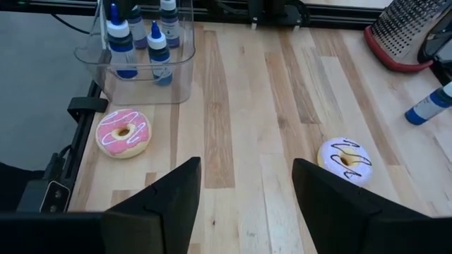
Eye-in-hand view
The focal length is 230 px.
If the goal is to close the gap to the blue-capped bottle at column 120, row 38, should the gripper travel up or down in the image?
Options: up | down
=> up
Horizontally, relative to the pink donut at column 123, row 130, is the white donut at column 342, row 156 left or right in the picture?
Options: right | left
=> right
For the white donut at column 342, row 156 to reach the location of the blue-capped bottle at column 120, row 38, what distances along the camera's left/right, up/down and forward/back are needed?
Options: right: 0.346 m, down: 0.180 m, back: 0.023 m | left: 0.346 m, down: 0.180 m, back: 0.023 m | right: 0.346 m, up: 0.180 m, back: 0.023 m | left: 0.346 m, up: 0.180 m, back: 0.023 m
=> left: 0.346 m, up: 0.180 m, back: 0.023 m
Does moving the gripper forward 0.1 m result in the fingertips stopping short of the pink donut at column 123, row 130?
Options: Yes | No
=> Yes
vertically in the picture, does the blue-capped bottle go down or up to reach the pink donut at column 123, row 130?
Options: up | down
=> down
